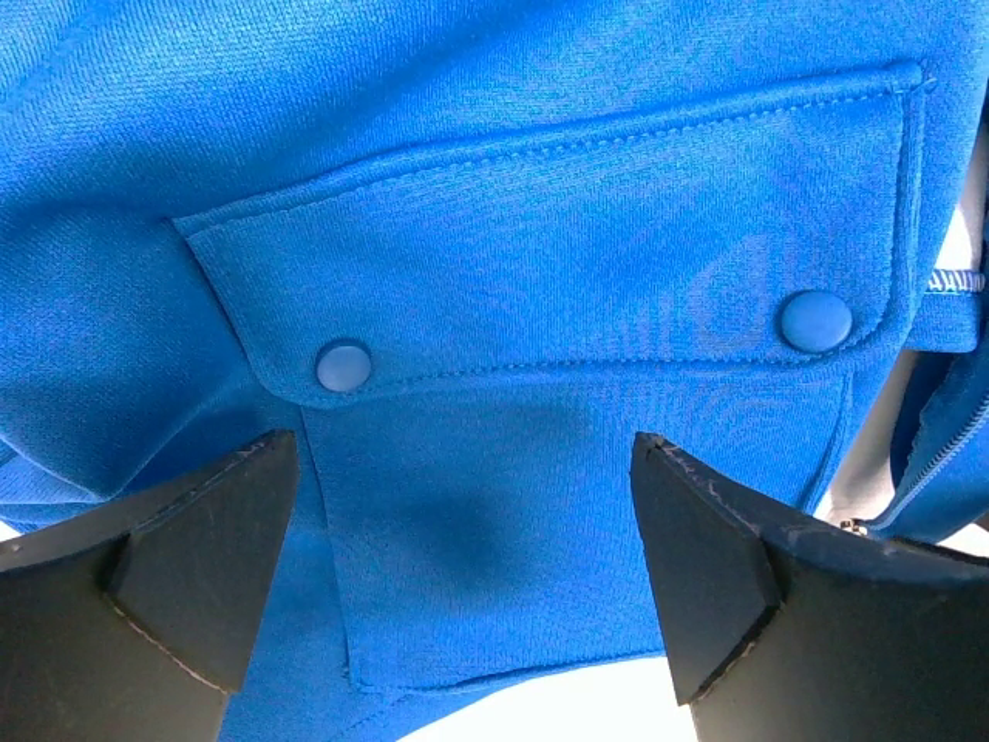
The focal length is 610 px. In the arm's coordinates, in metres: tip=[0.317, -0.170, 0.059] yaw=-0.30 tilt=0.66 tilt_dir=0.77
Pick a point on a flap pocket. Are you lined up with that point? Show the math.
Flap pocket: at (572, 232)
Going straight down, the gripper lands at: (444, 414)
Offset right in the image ≈ 0.026 m
Offset up in the image ≈ 0.050 m
Image right, in the arm's axes = (cos(yaw), sin(yaw)) = (cos(-0.30), sin(-0.30)) = (0.955, -0.296)
Image up, in the arm's axes = (-sin(yaw), cos(yaw)) = (0.296, 0.955)
Move = offset right · image right + offset up · image up = 0.026 · (0.955, -0.296) + 0.050 · (0.296, 0.955) = (0.040, 0.040) m
Target = tip + move = (0.317, -0.170) + (0.040, 0.040) = (0.357, -0.130) m
Distance to move = √(0.040² + 0.040²) = 0.057 m
Lined up (within 0.02 m)? 0.057 ≥ 0.02, so no
